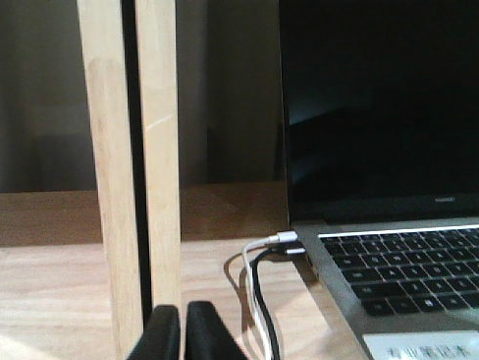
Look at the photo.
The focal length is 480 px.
What planar nudge makes the fingers point straight at the laptop at column 396, row 84?
right by 207 mm, then up by 18 mm

What forward distance along the gripper's axis separates the fingertips from the laptop at column 396, row 84?
369 mm

